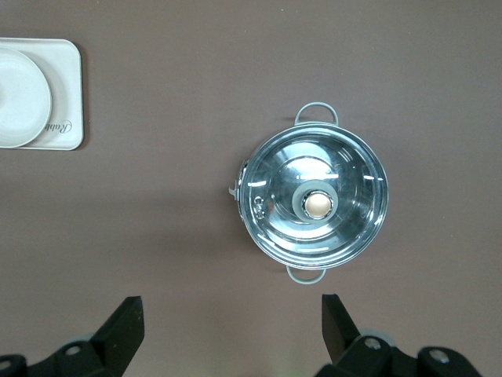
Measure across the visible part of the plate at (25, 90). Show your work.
Physical span ≈ 17.7 cm
Opposite edges: (25, 56), (25, 143)
Span in the image = 143 - 56 = 87 px
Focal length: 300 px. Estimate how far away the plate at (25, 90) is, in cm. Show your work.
Distance = focal length × physical span / span in the image = 300 × 17.7 / 87 = 61.0 cm
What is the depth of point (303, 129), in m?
0.491
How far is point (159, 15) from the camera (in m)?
0.595
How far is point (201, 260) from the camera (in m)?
0.657
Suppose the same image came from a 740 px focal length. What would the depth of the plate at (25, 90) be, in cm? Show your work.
Distance = focal length × physical span / span in the image = 740 × 17.7 / 87 = 150.6 cm
